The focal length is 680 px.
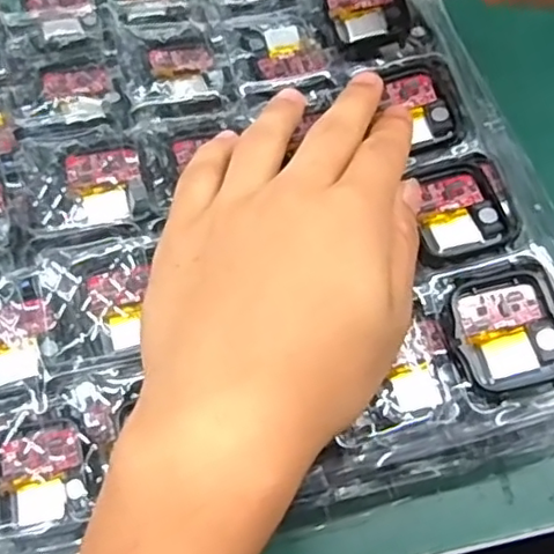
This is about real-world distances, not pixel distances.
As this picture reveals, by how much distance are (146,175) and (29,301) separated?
0.072 m

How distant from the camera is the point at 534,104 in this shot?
38.6 cm

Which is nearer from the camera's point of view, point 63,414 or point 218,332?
point 218,332

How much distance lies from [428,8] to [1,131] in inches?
8.32

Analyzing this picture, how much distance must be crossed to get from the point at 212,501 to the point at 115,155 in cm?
16.3

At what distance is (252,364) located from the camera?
202 millimetres

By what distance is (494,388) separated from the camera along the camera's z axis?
251 mm

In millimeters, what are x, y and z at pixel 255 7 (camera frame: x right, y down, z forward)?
(-11, -134, 344)

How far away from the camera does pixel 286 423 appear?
0.655 ft

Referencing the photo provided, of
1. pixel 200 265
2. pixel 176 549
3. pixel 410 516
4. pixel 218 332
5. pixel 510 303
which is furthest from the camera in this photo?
pixel 410 516

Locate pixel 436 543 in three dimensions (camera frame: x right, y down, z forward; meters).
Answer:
(0.068, 0.114, 0.286)

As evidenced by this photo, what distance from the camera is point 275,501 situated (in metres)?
0.196

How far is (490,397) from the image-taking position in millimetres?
251

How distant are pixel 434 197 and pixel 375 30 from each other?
0.091 m

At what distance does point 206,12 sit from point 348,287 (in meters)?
0.191

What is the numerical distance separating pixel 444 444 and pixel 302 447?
89 mm

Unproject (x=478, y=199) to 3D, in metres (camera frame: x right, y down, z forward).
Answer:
(0.082, -0.031, 0.281)

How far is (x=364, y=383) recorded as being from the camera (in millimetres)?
215

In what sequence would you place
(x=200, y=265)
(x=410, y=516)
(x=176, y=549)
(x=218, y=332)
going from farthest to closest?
(x=410, y=516) > (x=200, y=265) > (x=218, y=332) > (x=176, y=549)

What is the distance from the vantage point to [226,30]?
335 mm

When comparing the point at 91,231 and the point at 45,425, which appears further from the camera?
the point at 91,231

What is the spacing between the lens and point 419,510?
0.290 meters

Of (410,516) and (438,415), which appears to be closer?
(438,415)
